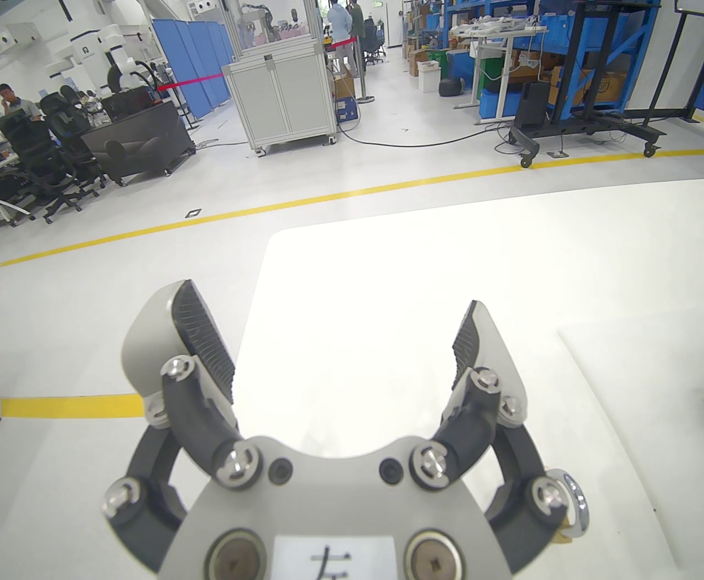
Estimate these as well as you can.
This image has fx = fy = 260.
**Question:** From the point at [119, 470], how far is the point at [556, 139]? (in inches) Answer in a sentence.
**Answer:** It's about 134.3 inches.

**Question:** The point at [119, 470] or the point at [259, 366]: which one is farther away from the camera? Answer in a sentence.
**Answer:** The farther one is the point at [119, 470].

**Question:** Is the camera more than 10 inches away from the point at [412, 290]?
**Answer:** yes

